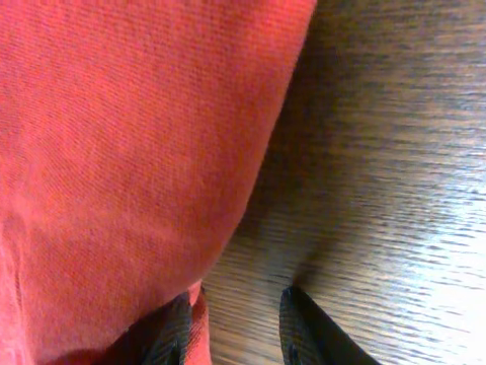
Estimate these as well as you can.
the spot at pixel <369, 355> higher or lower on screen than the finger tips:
lower
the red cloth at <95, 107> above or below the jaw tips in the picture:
above
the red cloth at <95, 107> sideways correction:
left by 3 cm
